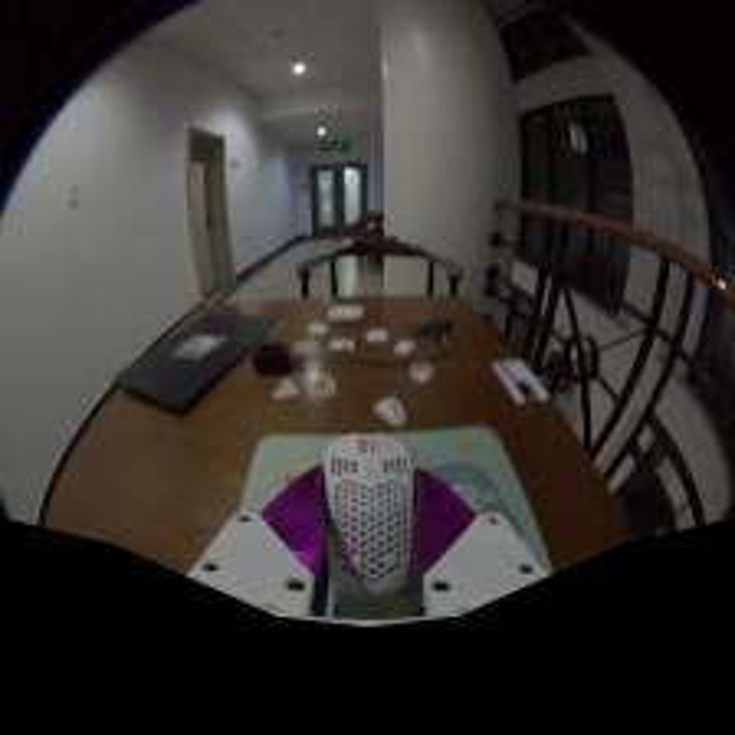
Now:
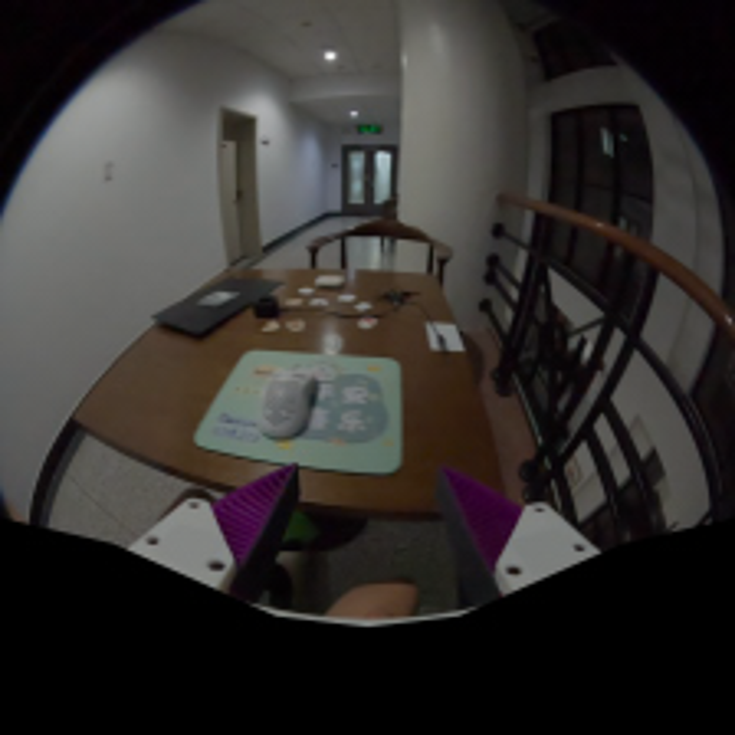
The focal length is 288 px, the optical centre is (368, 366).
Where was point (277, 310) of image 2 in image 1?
[288, 361]
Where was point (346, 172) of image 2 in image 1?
[315, 192]
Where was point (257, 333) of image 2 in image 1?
[268, 401]
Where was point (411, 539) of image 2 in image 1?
hidden
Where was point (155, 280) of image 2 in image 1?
[127, 319]
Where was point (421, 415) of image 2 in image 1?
[550, 505]
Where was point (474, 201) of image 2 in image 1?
[470, 210]
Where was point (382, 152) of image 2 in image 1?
[349, 170]
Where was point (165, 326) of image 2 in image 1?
[132, 393]
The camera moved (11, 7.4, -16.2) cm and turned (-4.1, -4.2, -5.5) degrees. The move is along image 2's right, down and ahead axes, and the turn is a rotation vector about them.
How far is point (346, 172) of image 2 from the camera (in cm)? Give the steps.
In image 1: (315, 192)
Lens distortion: too large to triangulate
Depth ≈ 580.9 cm
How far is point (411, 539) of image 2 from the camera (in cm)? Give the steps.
In image 1: hidden, so can't triangulate
Depth ≈ 88.9 cm
